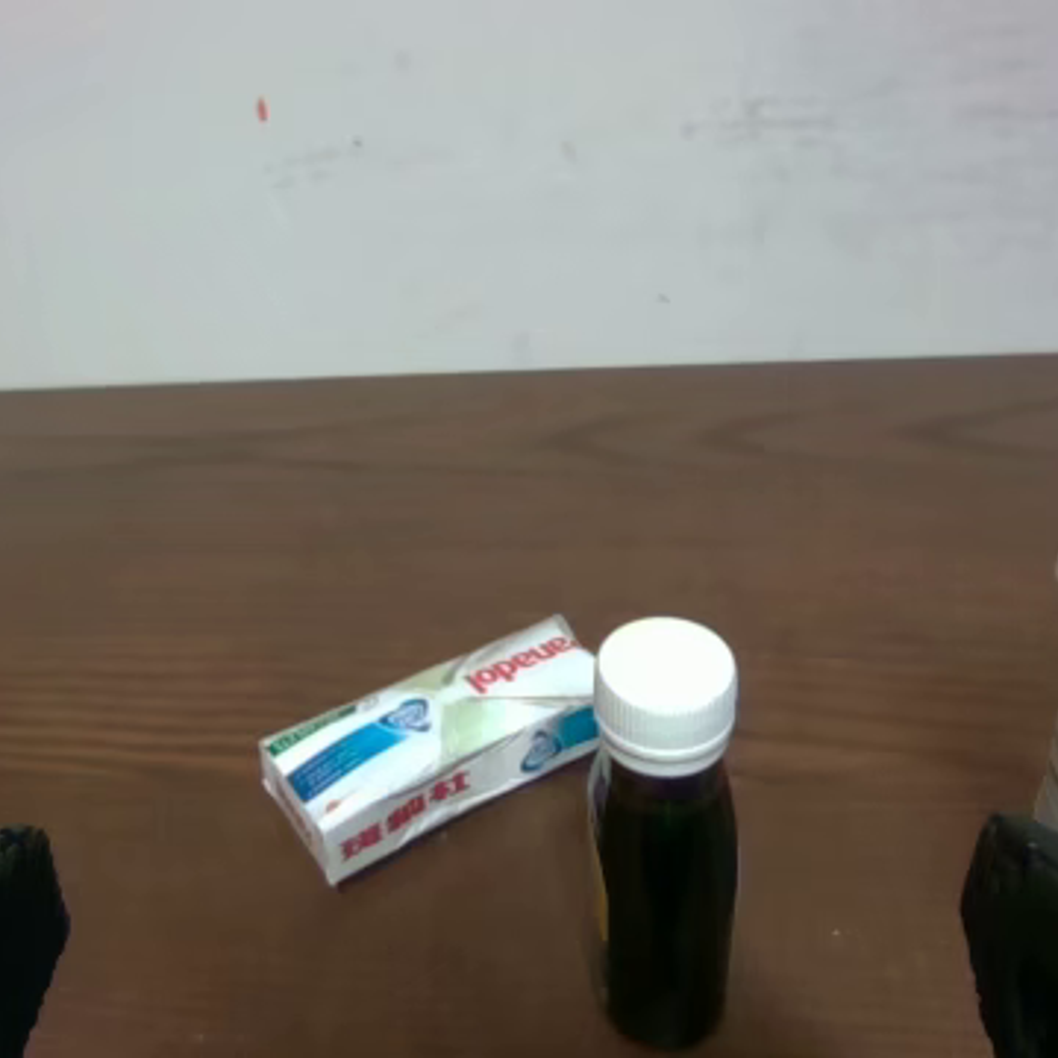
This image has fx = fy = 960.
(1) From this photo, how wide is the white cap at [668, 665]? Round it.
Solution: Approximately 3 centimetres.
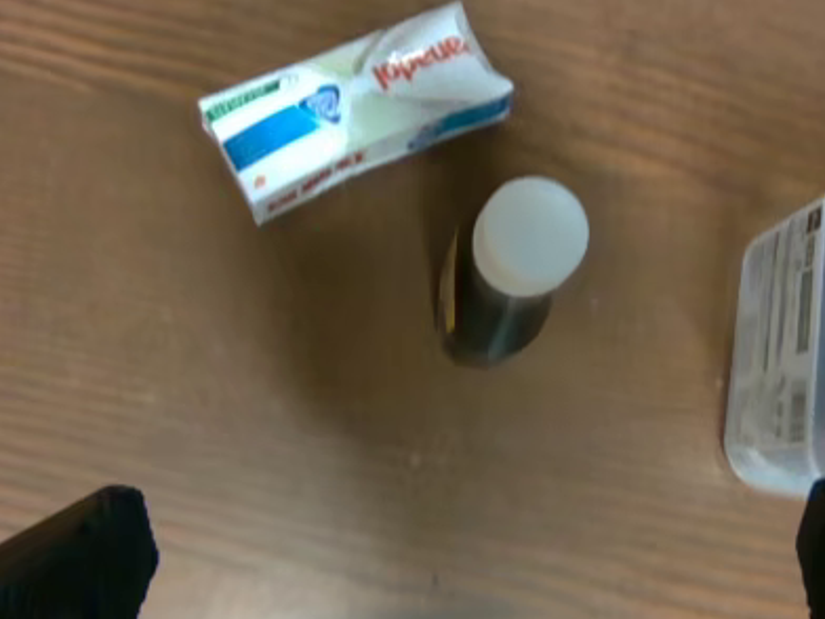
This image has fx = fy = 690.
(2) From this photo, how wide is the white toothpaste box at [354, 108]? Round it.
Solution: Approximately 5 centimetres.
